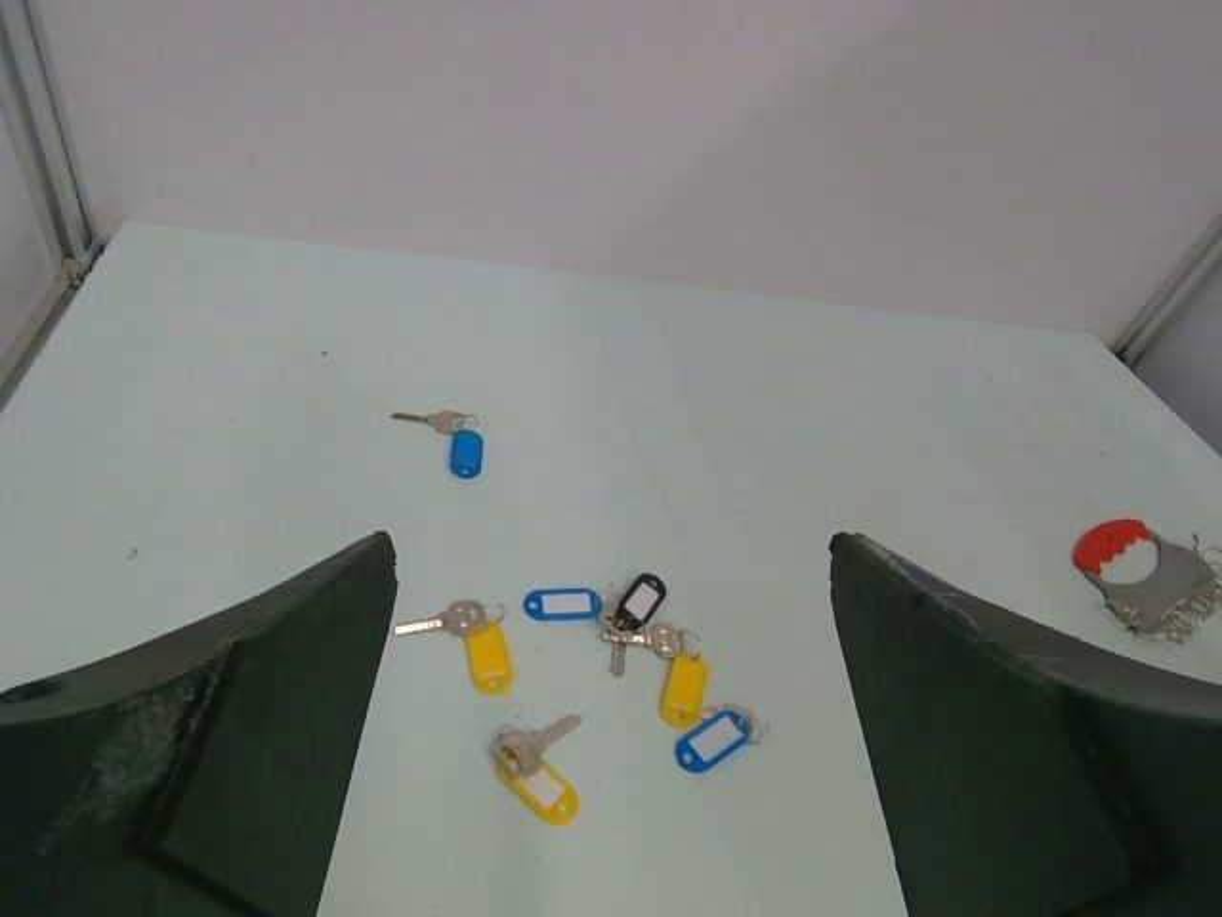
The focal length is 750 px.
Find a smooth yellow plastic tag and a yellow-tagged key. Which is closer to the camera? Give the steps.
Smooth yellow plastic tag: at (690, 673), depth ≈ 44.3 cm
Yellow-tagged key: at (545, 791), depth ≈ 37.9 cm
Comparison: 37.9 < 44.3
Answer: yellow-tagged key
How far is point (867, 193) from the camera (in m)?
0.743
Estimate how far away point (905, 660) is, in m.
0.112
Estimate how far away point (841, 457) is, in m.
0.637
